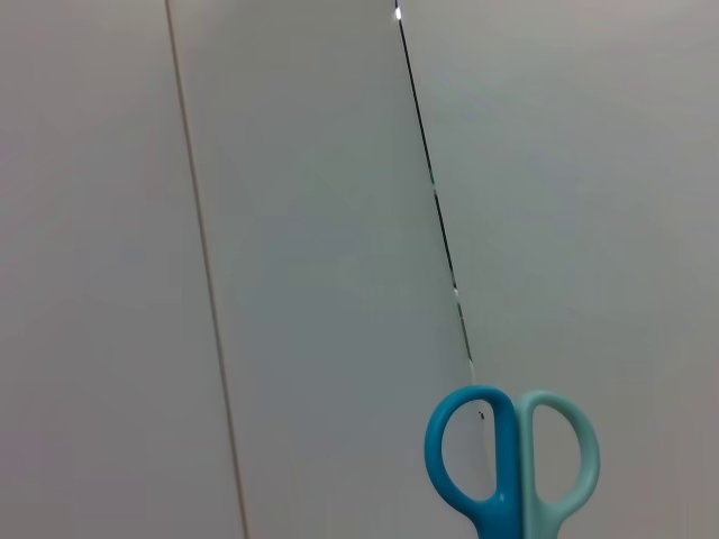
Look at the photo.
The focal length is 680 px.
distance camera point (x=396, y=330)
The depth is 65.3 centimetres.
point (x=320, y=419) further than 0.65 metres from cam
No
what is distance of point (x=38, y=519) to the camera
About 31.2 centimetres from the camera.
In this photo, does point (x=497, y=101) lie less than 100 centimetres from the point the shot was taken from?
Yes
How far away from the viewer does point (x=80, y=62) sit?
Estimated at 39.6 centimetres.
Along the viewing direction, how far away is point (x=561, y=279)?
Depth: 73.2 centimetres.
